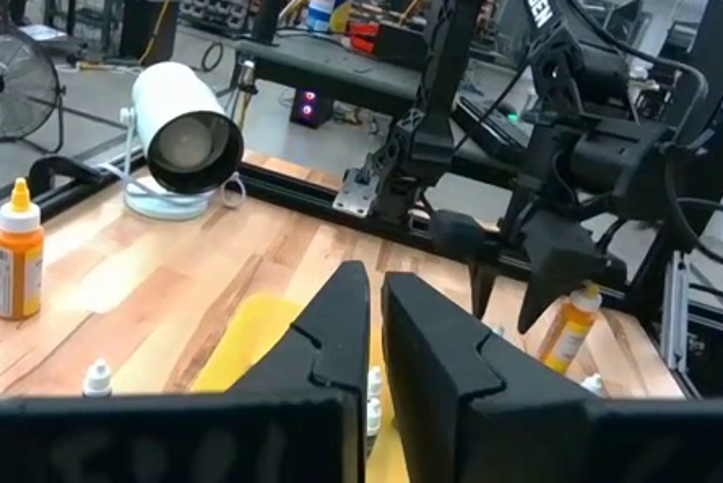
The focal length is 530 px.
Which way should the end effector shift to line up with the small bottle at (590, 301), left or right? Right, that's it.
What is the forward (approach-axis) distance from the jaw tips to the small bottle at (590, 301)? About 30.8 cm, forward only.
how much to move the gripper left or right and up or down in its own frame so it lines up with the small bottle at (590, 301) Go 21.7 cm right and 19.1 cm down.
